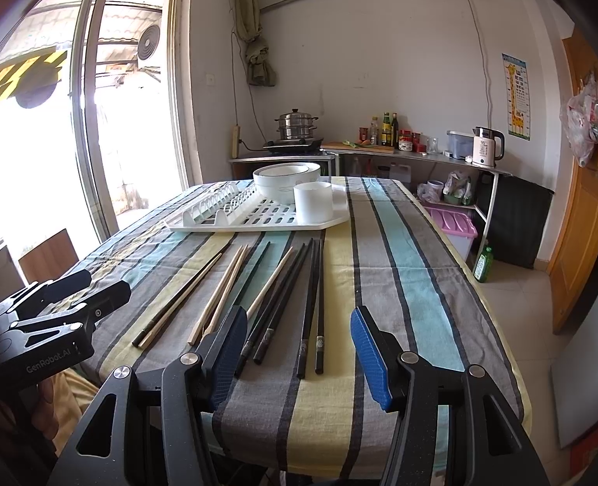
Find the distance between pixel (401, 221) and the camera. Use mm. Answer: 434
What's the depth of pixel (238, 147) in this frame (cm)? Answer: 154.8
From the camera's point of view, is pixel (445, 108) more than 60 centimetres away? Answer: Yes.
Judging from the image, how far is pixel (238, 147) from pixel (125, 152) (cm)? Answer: 215.2
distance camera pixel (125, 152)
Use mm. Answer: 2420
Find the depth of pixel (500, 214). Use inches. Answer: 50.1
